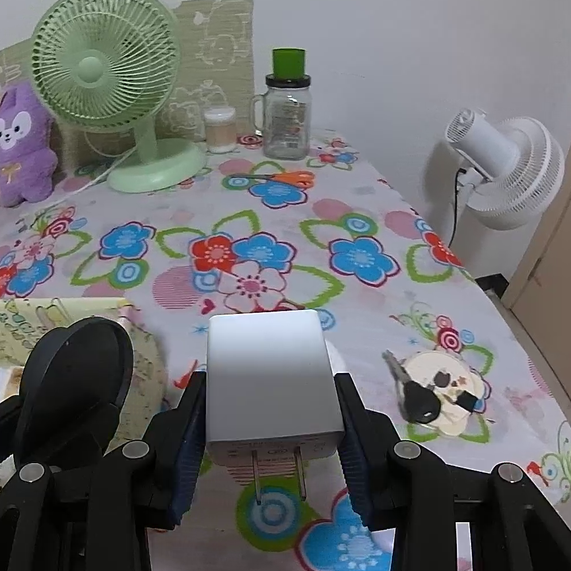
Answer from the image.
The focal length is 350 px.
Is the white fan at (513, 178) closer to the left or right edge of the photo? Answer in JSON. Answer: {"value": "right"}
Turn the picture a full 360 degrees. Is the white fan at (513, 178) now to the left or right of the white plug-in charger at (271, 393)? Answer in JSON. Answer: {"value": "right"}
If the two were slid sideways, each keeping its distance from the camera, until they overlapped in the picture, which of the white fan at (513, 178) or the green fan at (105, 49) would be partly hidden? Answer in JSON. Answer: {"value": "the white fan"}
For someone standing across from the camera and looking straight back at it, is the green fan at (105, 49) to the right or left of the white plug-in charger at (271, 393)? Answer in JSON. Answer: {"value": "right"}
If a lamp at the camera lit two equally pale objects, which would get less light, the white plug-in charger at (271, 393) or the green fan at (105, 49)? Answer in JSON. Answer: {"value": "the green fan"}
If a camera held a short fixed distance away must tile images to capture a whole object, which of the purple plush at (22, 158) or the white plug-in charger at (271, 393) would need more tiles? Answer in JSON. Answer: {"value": "the purple plush"}
